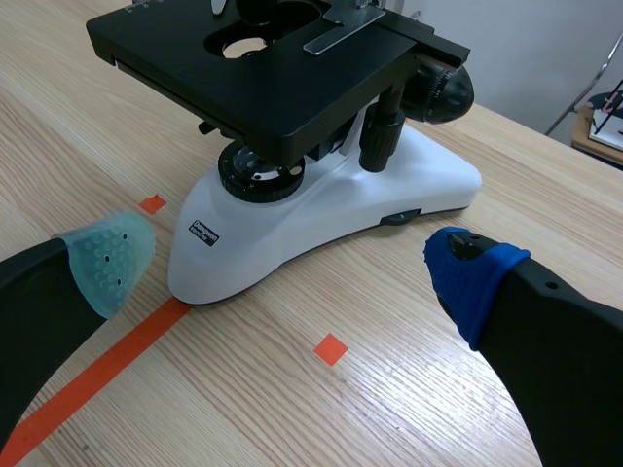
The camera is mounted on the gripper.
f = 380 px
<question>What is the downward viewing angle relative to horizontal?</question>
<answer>53 degrees</answer>
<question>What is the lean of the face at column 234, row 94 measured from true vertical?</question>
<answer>87 degrees</answer>
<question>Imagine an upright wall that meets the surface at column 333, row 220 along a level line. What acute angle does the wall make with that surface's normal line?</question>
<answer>83 degrees</answer>
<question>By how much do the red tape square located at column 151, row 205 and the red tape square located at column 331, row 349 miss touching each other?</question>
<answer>19.6 cm</answer>
